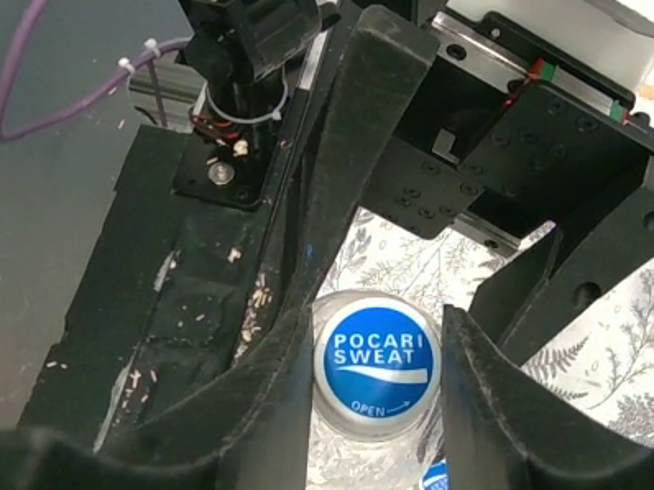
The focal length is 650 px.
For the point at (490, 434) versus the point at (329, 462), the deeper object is the point at (329, 462).
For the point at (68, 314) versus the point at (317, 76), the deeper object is the point at (317, 76).
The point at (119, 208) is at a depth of 20 inches.
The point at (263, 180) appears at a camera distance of 20 inches.
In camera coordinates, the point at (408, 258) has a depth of 20 inches.
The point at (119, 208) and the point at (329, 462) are 16 inches apart.
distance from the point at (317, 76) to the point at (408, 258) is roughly 7 inches
